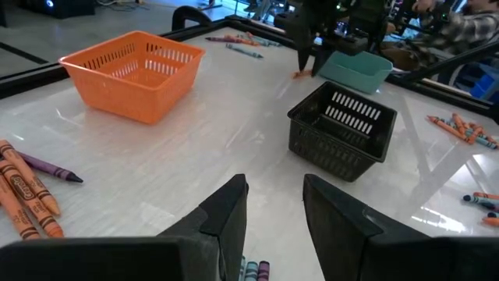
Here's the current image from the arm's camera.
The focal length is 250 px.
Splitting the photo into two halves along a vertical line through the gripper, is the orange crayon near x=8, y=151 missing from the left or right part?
right
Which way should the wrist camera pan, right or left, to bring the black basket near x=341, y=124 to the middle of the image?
right
